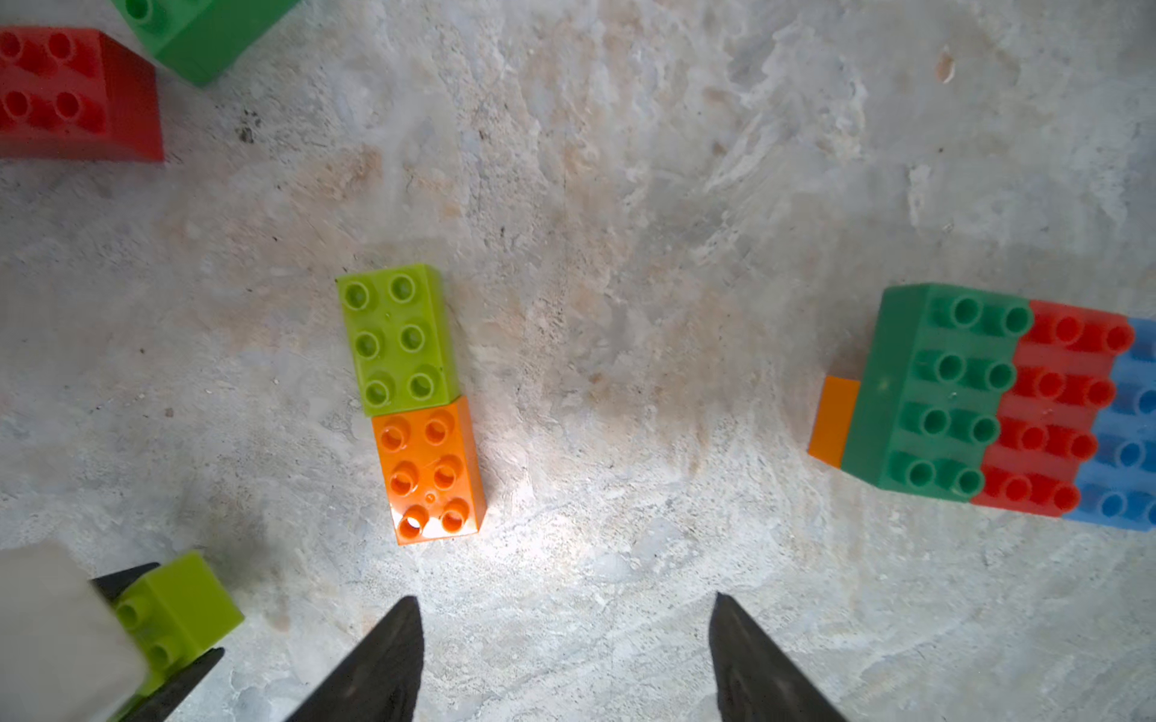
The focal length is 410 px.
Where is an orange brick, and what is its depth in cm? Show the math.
Pixel: (431, 471)
Edge pixels: (419, 410), (446, 536)
Size in pixels = √((446 - 419)² + (536 - 410)²) = 129 px
Real size ≈ 4.5 cm
Distance = focal length · real size / size in pixels = 410 · 4.5 / 129 = 14.3 cm
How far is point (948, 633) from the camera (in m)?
0.184
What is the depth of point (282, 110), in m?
0.155
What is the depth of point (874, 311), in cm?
16.6
